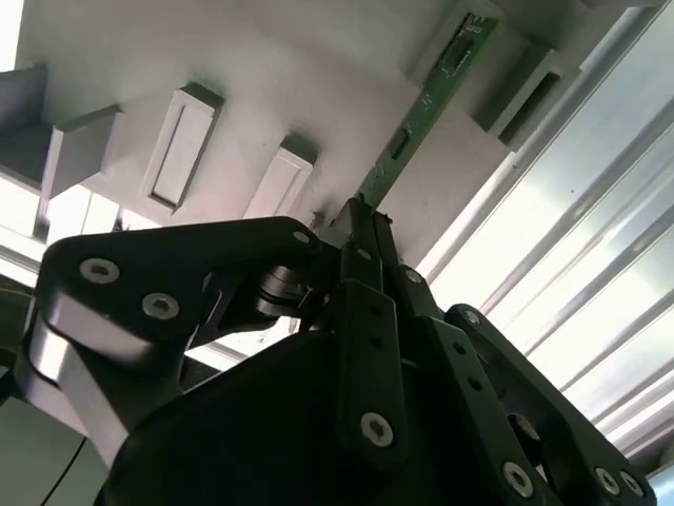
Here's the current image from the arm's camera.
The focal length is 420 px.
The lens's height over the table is 18.9 cm.
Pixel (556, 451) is 13.1 cm above the table.
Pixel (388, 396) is 13.7 cm above the table.
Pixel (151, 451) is 15.4 cm above the table.
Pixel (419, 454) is 14.2 cm above the table.
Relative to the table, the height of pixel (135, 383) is 13.9 cm.
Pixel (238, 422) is 14.6 cm above the table.
